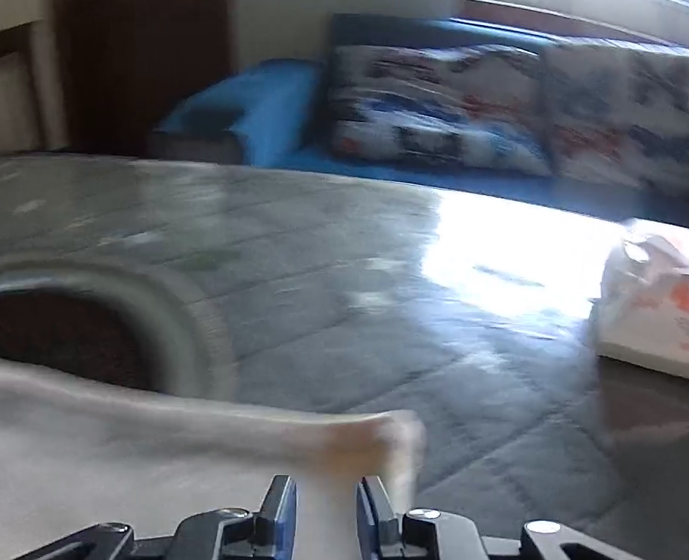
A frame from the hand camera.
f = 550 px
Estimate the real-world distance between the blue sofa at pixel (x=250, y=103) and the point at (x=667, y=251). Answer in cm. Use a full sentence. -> A string stretched from the blue sofa at pixel (x=250, y=103) to the point at (x=667, y=251) would measure 109.8 cm.
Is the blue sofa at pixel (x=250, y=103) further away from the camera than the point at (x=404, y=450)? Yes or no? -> Yes
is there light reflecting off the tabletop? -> yes, there's a bright reflection on the tabletop.
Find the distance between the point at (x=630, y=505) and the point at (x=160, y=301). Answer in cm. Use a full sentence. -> A string stretched from the point at (x=630, y=505) to the point at (x=160, y=301) would measure 27.4 cm.
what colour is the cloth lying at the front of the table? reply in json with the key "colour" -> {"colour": "beige"}
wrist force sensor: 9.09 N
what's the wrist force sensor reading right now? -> the wrist force sensor reads 9.09 N.
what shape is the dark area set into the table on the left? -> it looks round.
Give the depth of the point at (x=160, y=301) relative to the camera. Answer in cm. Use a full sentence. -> The camera sees the point at (x=160, y=301) at a depth of 31.4 cm.
